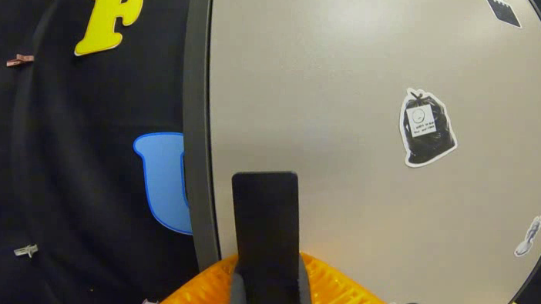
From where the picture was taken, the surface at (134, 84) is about 24 inches away.
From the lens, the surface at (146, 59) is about 24 inches away.
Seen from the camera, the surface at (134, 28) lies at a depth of 24 inches.
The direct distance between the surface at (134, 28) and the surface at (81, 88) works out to 10 inches.
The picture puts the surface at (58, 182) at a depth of 22 inches.
